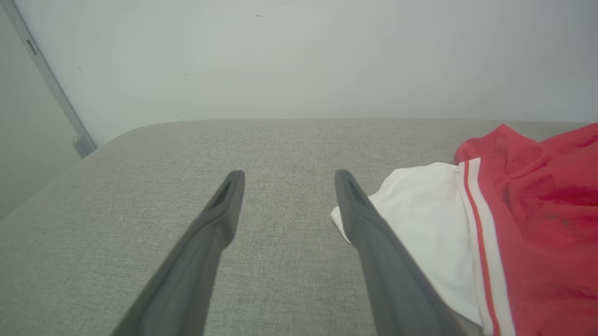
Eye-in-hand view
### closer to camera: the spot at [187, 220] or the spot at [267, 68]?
the spot at [187, 220]

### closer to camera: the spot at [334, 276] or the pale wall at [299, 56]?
the spot at [334, 276]

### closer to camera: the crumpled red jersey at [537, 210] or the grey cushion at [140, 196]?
the crumpled red jersey

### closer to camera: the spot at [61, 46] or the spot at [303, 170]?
the spot at [303, 170]

